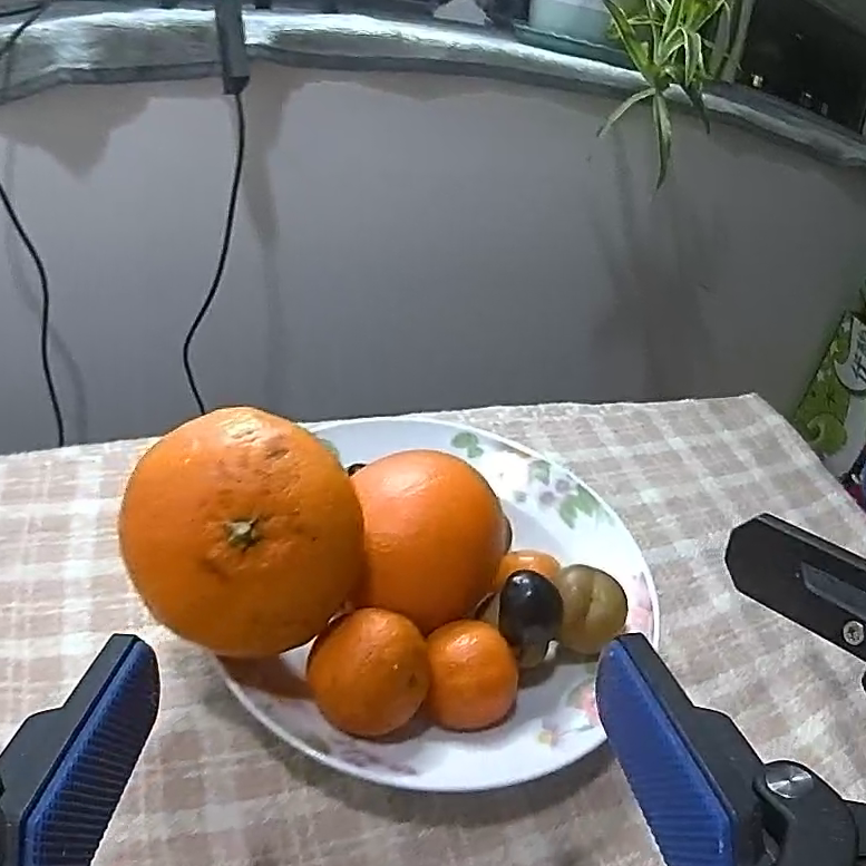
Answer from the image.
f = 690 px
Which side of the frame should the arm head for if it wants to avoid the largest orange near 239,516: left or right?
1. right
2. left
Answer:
1
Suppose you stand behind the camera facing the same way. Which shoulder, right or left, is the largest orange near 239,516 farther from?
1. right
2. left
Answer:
1
